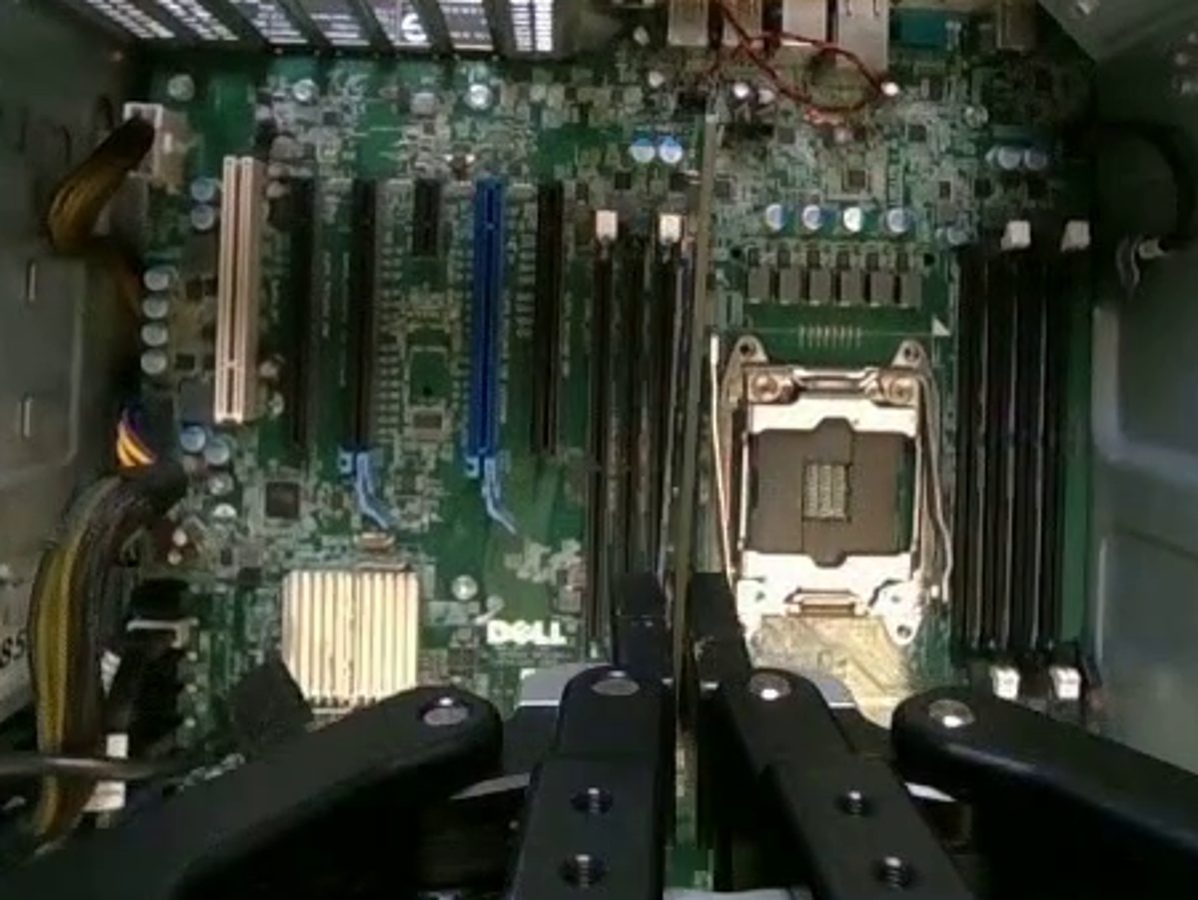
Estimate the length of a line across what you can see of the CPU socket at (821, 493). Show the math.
Actual size ≈ 8.3 cm
Endpoints: (821, 368), (821, 616)
Size in the image = 616 − 368 = 248 px
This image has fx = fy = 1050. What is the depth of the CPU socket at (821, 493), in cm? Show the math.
Distance = focal length × actual size ÷ size in the image = 1050 × 8.3 ÷ 248 = 35.1 cm
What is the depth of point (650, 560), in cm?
34.9
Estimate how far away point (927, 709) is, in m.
0.105
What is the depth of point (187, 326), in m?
0.348
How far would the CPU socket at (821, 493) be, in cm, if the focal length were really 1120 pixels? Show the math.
Distance = focal length × actual size ÷ size in the image = 1120 × 8.3 ÷ 248 = 37.5 cm
